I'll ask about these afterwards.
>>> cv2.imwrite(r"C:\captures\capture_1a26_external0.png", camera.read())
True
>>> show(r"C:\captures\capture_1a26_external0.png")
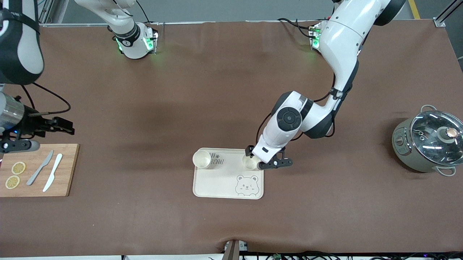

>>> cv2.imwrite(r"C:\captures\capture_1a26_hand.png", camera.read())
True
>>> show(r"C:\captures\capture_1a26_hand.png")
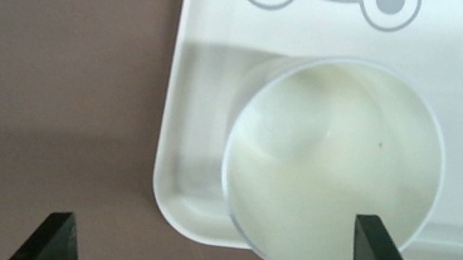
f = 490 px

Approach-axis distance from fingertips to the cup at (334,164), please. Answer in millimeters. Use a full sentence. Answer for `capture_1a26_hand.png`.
Depth-wise, along the approach, the cup at (334,164) lies in front of the fingers by 72mm.
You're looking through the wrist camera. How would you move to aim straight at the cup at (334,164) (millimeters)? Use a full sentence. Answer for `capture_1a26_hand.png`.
To line the gripper up with the cup at (334,164), it should move 53mm to the right and 5mm up.
